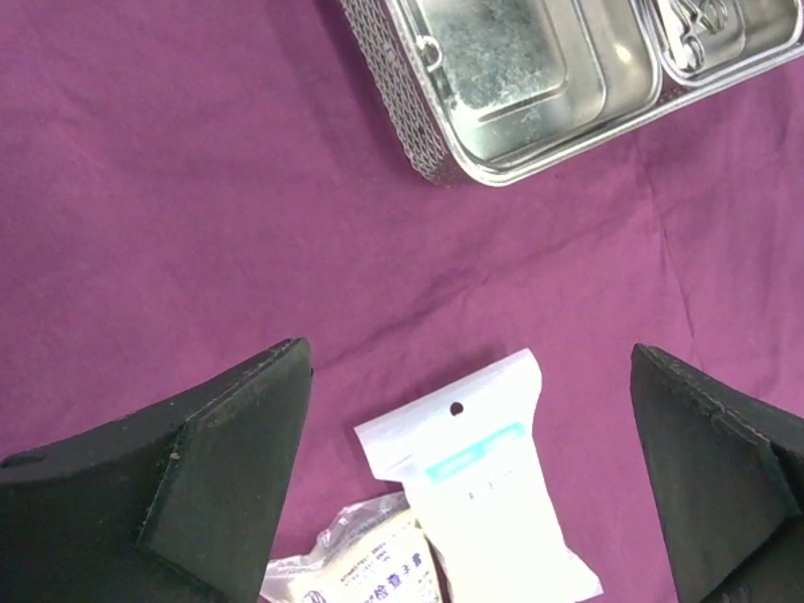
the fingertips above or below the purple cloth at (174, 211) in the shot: Below.
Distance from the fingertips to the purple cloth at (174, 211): 20.3 centimetres.
